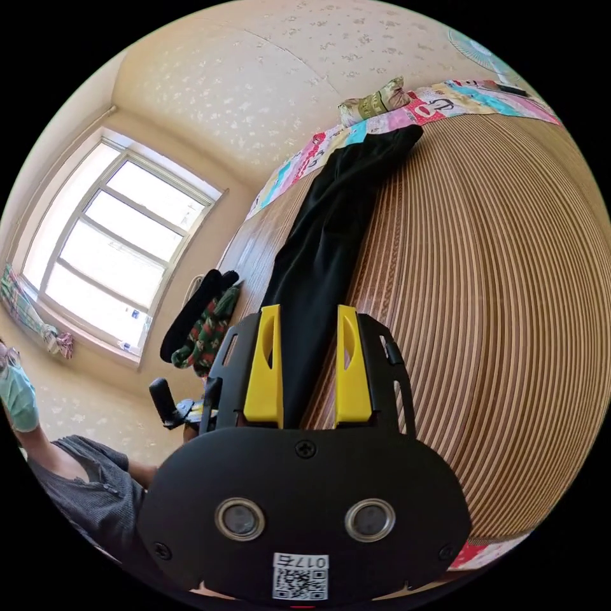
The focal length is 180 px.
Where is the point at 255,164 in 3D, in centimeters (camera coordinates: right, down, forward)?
(-48.6, -141.8, 132.6)

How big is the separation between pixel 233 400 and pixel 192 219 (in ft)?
6.965

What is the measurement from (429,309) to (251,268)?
570 millimetres

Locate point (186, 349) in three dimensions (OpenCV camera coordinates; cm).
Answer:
(-37.3, 11.3, 47.7)

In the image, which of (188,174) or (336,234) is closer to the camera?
(336,234)

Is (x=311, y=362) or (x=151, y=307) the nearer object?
(x=311, y=362)

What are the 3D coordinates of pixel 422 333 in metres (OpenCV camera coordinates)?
(0.123, 0.022, 0.166)

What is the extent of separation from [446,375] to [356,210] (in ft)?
1.004

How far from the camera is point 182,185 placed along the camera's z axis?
134.3cm

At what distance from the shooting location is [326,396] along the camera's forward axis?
218 millimetres

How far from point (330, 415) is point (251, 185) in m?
2.131

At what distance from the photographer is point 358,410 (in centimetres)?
6.1

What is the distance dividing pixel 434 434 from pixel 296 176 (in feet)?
3.537

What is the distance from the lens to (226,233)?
1.535m

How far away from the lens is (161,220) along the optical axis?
1.287 m

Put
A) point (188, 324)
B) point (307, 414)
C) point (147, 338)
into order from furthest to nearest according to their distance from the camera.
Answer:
point (147, 338)
point (188, 324)
point (307, 414)

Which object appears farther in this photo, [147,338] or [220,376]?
[147,338]

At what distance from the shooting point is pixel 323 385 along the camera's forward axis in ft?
0.757

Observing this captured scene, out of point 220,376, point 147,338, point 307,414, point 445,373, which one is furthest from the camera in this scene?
point 147,338

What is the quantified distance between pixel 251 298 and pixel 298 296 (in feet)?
0.759

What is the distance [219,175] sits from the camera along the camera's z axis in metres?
1.397

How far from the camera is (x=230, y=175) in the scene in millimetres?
1458

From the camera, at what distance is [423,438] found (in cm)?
12.0
